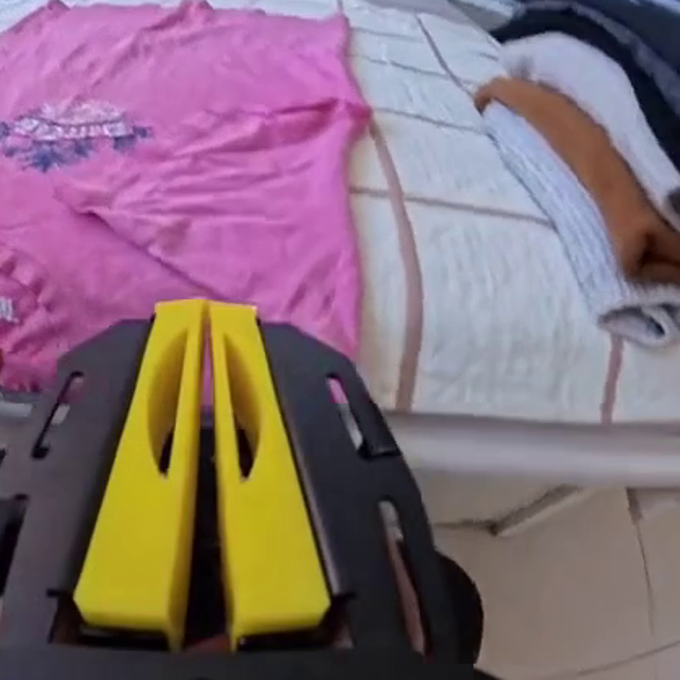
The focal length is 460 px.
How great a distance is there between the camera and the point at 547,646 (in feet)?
2.35

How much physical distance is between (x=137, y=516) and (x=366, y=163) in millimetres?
379

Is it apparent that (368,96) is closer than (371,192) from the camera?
No

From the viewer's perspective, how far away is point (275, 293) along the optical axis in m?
0.28

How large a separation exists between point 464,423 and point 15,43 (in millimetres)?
770

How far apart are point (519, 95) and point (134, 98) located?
0.39 m

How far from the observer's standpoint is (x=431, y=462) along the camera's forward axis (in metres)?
0.36

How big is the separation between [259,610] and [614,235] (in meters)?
0.37

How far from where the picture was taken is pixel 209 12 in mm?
641

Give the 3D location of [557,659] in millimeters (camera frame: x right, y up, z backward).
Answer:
(450, -573, -705)

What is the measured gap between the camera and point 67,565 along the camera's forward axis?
0.174ft

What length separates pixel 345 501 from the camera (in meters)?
0.07

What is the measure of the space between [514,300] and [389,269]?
0.10 metres

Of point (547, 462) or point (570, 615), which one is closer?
point (547, 462)

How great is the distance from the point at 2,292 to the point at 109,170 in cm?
12.7

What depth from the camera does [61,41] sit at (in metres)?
0.49

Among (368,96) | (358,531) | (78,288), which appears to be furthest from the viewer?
(368,96)

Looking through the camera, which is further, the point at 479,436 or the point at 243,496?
the point at 479,436

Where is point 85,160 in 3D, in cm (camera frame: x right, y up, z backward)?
(-19.9, 15.2, -31.6)

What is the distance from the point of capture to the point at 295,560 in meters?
0.06

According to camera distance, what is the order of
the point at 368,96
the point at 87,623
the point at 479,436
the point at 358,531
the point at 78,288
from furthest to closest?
1. the point at 368,96
2. the point at 479,436
3. the point at 78,288
4. the point at 358,531
5. the point at 87,623

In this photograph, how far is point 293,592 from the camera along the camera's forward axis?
6.0 centimetres

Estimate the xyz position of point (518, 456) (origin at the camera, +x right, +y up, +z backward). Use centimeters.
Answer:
(15.6, -9.5, -37.9)
